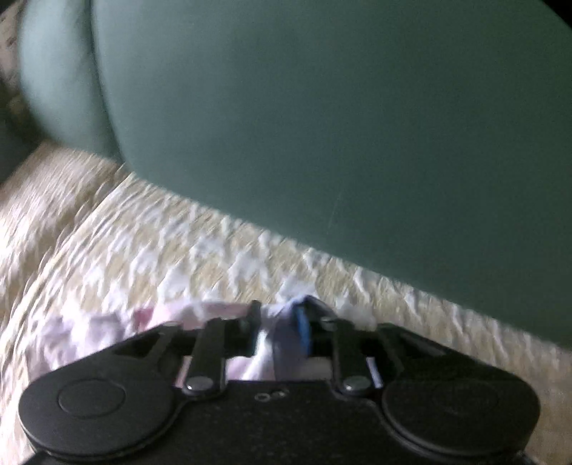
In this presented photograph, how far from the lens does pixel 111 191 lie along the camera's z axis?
0.32 m

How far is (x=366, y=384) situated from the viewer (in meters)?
0.06

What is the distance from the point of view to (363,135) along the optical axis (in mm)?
131

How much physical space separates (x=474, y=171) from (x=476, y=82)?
48 mm

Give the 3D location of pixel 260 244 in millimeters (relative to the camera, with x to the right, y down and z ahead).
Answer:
(-16, 0, 234)

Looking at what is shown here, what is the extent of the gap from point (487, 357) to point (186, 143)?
307mm

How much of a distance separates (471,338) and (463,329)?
1.1 centimetres

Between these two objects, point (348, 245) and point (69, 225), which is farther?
point (69, 225)

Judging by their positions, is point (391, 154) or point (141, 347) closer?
point (141, 347)

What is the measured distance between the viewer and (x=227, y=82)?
14.7cm

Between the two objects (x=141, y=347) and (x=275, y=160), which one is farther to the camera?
(x=275, y=160)

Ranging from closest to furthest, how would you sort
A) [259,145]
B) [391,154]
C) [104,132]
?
[391,154] < [259,145] < [104,132]

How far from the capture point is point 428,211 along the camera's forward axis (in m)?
0.14

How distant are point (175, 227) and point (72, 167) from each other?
0.977ft

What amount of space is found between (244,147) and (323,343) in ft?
0.48

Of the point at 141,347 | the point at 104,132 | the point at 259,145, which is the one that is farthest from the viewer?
the point at 104,132

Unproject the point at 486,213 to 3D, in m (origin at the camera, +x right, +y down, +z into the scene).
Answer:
(0.117, -0.018, 0.117)

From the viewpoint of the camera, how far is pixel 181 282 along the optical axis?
217mm

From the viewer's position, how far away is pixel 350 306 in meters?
0.19

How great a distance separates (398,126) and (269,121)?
79 millimetres

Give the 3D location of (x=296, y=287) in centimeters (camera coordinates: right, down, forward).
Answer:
(1.4, 3.3, 20.5)

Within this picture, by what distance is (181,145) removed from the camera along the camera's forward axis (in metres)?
0.22

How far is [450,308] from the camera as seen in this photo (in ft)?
0.58
